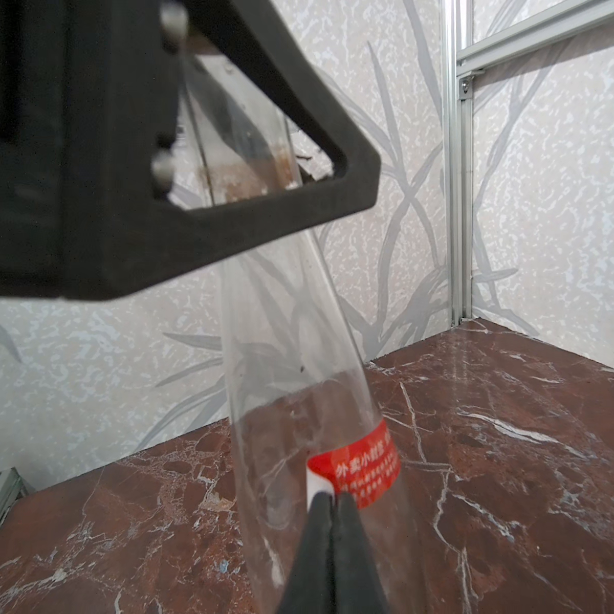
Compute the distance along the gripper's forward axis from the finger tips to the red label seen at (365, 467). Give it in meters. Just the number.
0.016
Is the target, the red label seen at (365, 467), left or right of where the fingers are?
right
